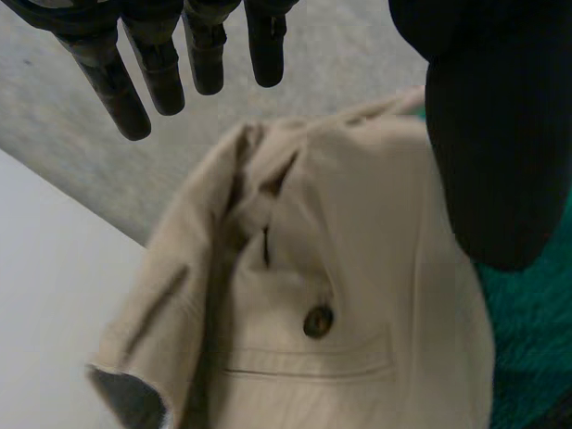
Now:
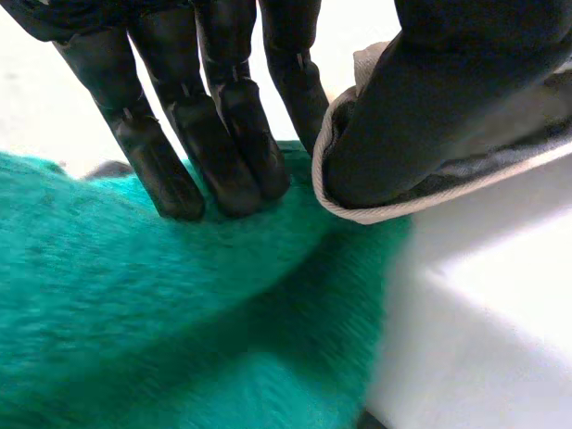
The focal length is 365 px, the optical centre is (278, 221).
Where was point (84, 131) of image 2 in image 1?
[350, 77]
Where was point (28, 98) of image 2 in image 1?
[310, 50]
